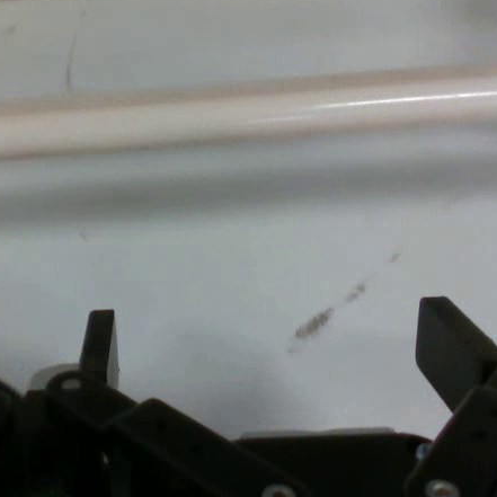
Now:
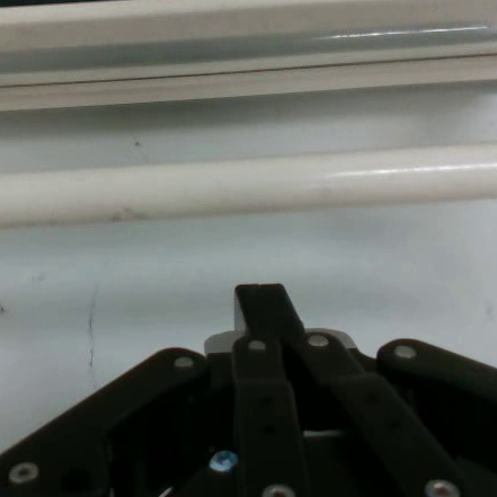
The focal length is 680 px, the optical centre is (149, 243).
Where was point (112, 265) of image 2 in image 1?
[89, 18]
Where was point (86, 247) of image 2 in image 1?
[59, 1]
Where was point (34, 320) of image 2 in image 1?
[4, 74]
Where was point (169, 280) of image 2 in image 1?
[153, 30]
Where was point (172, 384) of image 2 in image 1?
moved
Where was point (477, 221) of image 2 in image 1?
out of view
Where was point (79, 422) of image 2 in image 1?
on the gripper
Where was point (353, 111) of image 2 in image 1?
out of view
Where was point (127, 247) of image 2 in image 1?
out of view
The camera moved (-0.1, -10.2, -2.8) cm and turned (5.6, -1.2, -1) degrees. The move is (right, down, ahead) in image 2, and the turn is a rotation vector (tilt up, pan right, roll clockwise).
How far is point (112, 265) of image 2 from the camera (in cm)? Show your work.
Same point in image 1: (89, 18)
Lens distortion: small
With the camera's turn undone = (89, 18) rotated by (-5.6, 1.2, 1) degrees = (108, 89)
Disparity in y = 89 - 265 = -176 px
Pixels from centre = 89 - 243 = -154 px
Depth = (focal length * move down - pixels from centre * move ahead) / disparity = (680 * (-10.2) - (-154) * (-2.8)) / (-176) = (-6936 - 431.2) / (-176) = -7367.2 / (-176) = 41.9 cm
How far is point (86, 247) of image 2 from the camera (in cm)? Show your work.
Same point in image 1: (59, 1)
Lens distortion: small
With the camera's turn undone = (59, 1) rotated by (-5.6, 1.2, 1) degrees = (79, 73)
Disparity in y = 73 - 247 = -174 px
Pixels from centre = 73 - 243 = -170 px
Depth = (focal length * move down - pixels from centre * move ahead) / disparity = (680 * (-10.2) - (-170) * (-2.8)) / (-174) = (-6936 - 476) / (-174) = -7412 / (-174) = 42.6 cm
